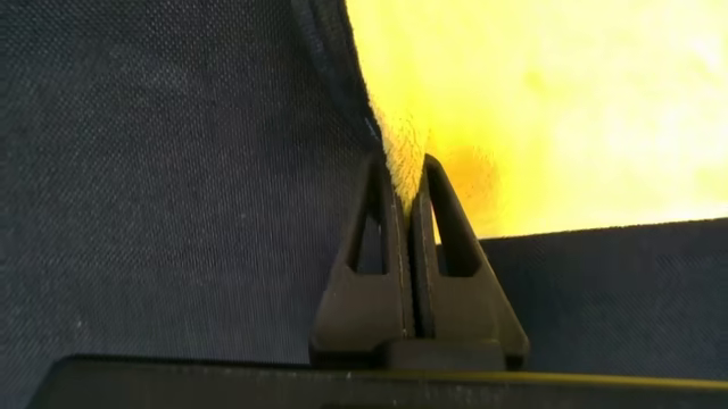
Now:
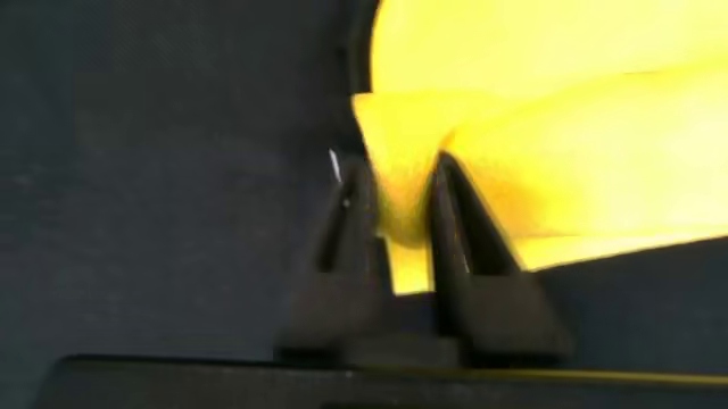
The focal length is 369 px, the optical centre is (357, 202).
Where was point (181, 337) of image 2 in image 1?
[80, 287]
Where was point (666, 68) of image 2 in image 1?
out of view
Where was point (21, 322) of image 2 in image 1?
out of view
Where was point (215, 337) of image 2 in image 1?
[120, 285]
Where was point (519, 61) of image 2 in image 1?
out of view
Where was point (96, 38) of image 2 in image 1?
out of view
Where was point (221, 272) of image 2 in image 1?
[120, 212]
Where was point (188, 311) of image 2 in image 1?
[85, 257]
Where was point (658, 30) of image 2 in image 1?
out of view
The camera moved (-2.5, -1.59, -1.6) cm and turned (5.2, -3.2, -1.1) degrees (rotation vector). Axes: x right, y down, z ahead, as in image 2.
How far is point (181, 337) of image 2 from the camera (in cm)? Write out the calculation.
Same point in image 1: (80, 287)
Lens distortion: small
Without the rotation = (80, 287) rotated by (-5.2, 3.2, 1.1) degrees = (103, 314)
Disparity in x = 103 - 181 = -78 px
Pixels from centre = 103 - 357 = -254 px
Depth = (focal length · move right - pixels from centre · move ahead) / disparity = (369 · (-2.5) - (-254) · (-1.6)) / (-78) = (-922.5 - 406.4) / (-78) = -1328.9 / (-78) = 17.0 cm
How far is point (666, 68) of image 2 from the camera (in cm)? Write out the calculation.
Same point in image 1: out of view, so can't triangulate
Estimated depth ≈ 17.2 cm
